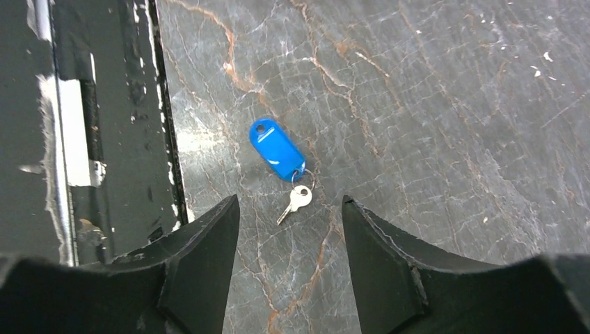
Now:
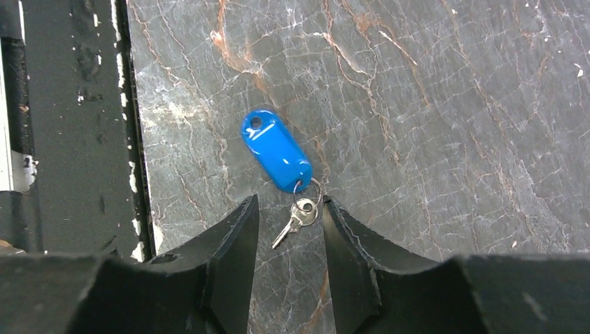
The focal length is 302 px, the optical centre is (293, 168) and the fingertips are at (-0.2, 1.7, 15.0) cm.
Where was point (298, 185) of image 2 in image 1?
[295, 175]
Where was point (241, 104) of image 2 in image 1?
[249, 115]
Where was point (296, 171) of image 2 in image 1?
[293, 165]
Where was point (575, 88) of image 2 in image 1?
[533, 86]
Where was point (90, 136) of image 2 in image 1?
[140, 145]
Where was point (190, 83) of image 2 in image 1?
[210, 102]
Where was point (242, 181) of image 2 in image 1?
[252, 173]
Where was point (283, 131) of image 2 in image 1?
[282, 135]
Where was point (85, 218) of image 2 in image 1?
[138, 204]
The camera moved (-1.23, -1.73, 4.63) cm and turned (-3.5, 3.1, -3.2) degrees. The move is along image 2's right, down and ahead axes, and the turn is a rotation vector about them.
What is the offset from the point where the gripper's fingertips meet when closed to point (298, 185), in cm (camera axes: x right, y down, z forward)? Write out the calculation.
Match in image 1: (295, 175)
Lens distortion: small
With the camera's turn undone = (295, 175) rotated by (3.5, -3.1, 3.2) degrees = (279, 156)
Disparity in y = 156 - 185 = -29 px
Pixels from centre = 156 - 168 = -12 px
Depth = (focal length * move down - pixels from centre * move ahead) / disparity = (302 * (-1.73) - (-12) * 4.63) / (-29) = (-522.46 - (-55.56)) / (-29) = -466.9 / (-29) = 16.1 cm
Right of the camera = (x - centre x) * depth / focal length = (298 - 293) * 16.1 / 302 = 0.3 cm
Down from the camera = (y - centre y) * depth / focal length = (185 - 168) * 16.1 / 302 = 0.9 cm
Offset = (right, down, depth) - fingertips = (0.3, 0.9, 16.1) - (-0.2, 1.7, 15.0) = (0.5, -0.8, 1.1) cm
If I closed now, would that point be between the fingertips? maybe
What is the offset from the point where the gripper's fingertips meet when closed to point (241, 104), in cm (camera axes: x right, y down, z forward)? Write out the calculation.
Match in image 1: (249, 115)
Lens distortion: small, but the parallax is too slight for a reliable depth
Depth by eye ~ 16.3 cm
Right of the camera = (x - centre x) * depth / focal length = (241 - 293) * 16.3 / 302 = -2.8 cm
Down from the camera = (y - centre y) * depth / focal length = (104 - 168) * 16.3 / 302 = -3.5 cm
Offset = (right, down, depth) - fingertips = (-2.8, -3.5, 16.3) - (-0.2, 1.7, 15.0) = (-2.6, -5.2, 1.3) cm
If I closed now, would that point be between the fingertips? no
